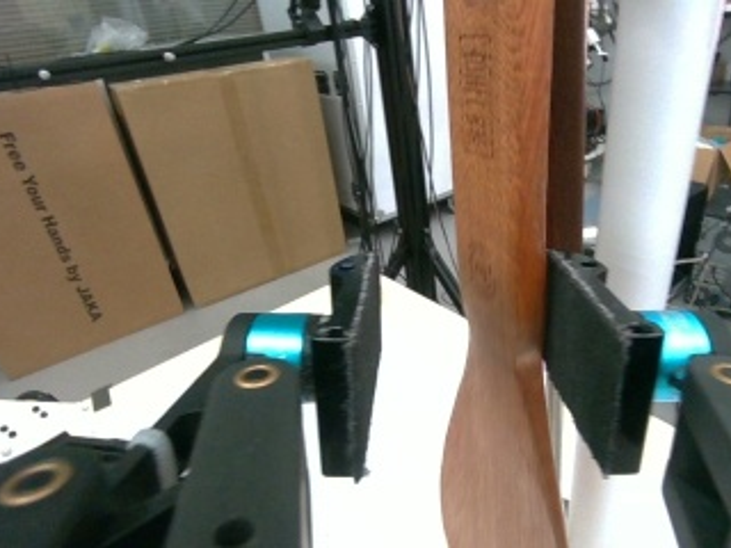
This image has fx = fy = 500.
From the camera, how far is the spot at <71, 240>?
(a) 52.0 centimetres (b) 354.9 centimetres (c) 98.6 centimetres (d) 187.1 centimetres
(d) 187.1 centimetres
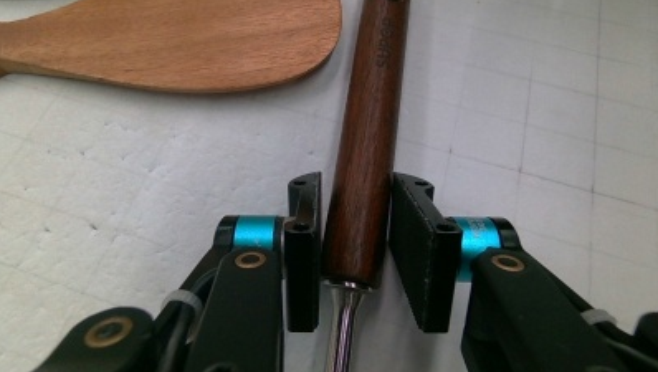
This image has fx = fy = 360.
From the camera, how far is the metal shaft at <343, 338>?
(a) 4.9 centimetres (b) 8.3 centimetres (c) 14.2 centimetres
(b) 8.3 centimetres
